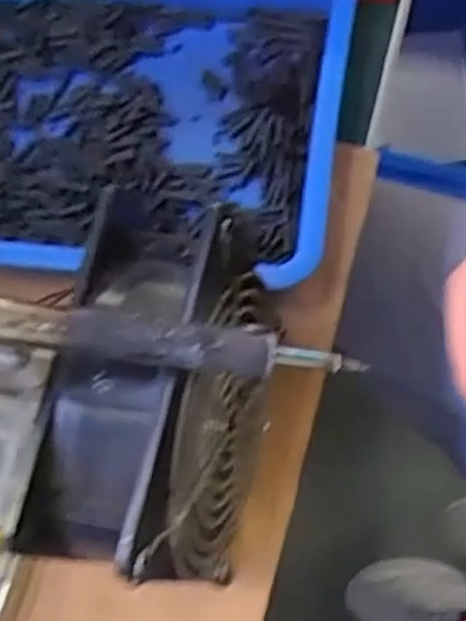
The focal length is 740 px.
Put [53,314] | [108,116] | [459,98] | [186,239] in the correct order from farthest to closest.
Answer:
[459,98] → [108,116] → [186,239] → [53,314]

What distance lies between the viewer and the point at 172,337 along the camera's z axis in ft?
0.69

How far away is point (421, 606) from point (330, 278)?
21.43 inches

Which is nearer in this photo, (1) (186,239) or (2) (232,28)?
(1) (186,239)

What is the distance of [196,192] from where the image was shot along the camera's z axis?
0.38 metres

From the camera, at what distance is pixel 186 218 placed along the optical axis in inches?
14.46

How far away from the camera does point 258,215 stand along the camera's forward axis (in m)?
0.36

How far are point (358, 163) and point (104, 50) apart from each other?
0.473 ft

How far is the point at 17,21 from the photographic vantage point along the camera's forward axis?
0.43 m

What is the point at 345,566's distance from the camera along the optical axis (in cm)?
95.8

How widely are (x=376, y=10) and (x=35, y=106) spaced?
182 mm

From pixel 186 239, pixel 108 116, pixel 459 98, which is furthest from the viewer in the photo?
pixel 459 98

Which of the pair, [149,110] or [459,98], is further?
[459,98]

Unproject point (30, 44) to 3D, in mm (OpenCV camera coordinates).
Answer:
(-100, -134, 424)

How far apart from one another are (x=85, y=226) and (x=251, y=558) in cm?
17.4

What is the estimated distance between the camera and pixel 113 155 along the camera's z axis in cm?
38.6

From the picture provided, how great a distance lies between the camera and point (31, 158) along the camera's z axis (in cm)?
39.8

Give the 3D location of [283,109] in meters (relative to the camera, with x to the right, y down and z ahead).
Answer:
(0.027, -0.097, 0.381)

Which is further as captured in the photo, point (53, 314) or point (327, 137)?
point (327, 137)

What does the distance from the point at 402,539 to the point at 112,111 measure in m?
0.74

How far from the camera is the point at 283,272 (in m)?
0.33

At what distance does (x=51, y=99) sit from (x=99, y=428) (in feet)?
0.78

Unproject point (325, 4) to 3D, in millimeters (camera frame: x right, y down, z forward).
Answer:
(48, -150, 387)
